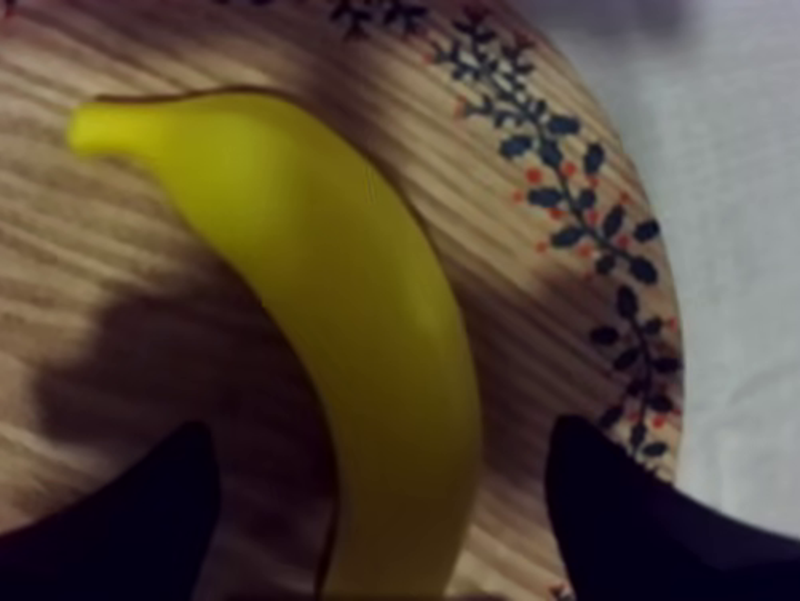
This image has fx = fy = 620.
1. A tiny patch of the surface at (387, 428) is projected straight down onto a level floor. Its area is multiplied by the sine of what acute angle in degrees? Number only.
80
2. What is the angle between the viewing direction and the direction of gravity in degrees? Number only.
17
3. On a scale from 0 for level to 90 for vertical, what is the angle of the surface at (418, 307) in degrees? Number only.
26
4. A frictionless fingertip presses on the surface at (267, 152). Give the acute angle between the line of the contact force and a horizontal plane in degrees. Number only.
68
